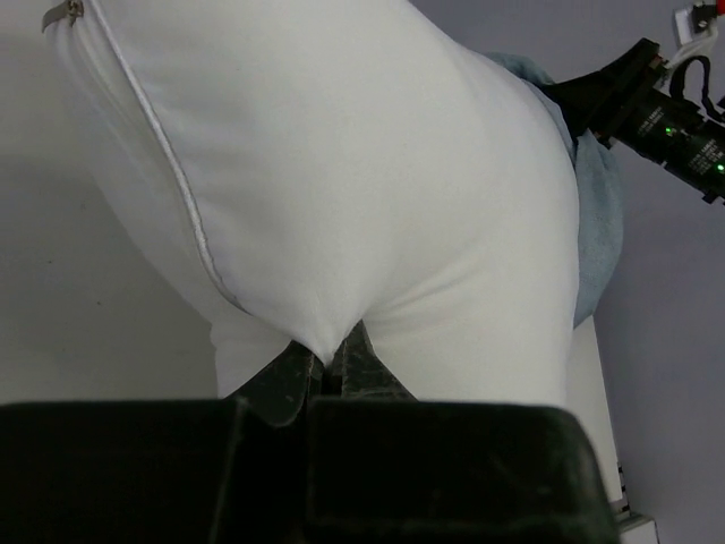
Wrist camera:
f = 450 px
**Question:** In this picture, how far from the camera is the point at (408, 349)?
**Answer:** about 0.148 m

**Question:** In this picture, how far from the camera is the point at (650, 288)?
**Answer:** about 0.736 m

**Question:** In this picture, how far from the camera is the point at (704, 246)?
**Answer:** about 0.683 m

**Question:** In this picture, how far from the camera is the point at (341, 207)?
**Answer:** about 0.125 m

